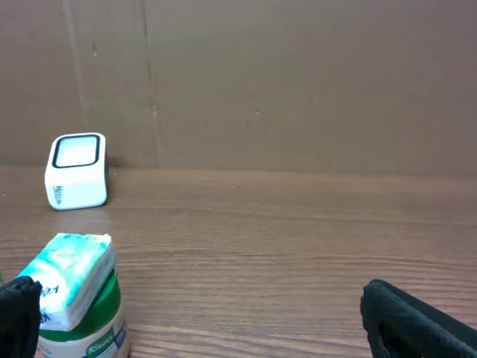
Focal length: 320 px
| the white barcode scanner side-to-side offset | 20.5 cm to the left |
